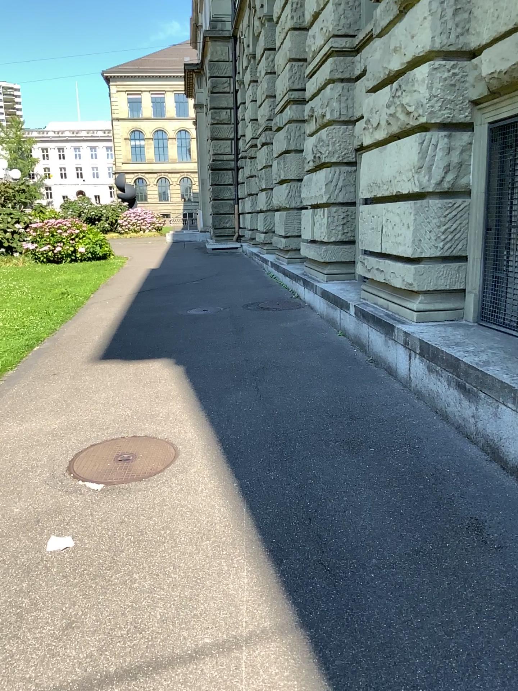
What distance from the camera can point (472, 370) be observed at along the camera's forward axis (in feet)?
11.5

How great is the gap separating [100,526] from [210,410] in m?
1.63

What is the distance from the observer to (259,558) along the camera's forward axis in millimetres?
2506

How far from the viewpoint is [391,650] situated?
195cm

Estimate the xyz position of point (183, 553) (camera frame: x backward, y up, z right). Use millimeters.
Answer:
(-2572, -964, -333)

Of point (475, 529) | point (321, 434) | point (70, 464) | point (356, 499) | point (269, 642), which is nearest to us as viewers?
point (269, 642)

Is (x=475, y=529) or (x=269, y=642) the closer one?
(x=269, y=642)

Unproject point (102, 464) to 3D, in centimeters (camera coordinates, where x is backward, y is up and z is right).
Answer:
(-346, -76, -94)

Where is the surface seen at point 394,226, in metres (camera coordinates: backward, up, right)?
(-4.92, 0.95, 1.16)

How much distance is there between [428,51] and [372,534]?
3.72 meters

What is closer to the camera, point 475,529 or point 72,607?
point 72,607

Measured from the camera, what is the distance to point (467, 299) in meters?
4.67

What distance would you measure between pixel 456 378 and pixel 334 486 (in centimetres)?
121

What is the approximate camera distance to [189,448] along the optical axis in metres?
3.69

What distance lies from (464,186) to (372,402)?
184 cm

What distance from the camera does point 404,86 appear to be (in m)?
4.63

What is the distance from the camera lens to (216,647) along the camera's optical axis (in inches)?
79.5

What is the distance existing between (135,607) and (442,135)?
3967 millimetres

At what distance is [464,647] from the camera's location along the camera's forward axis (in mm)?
1946

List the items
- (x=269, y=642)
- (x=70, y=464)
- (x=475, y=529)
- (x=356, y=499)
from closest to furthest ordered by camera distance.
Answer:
(x=269, y=642), (x=475, y=529), (x=356, y=499), (x=70, y=464)

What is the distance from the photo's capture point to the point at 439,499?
2885 mm

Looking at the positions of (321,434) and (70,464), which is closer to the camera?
(70,464)

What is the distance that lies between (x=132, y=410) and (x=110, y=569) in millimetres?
2084
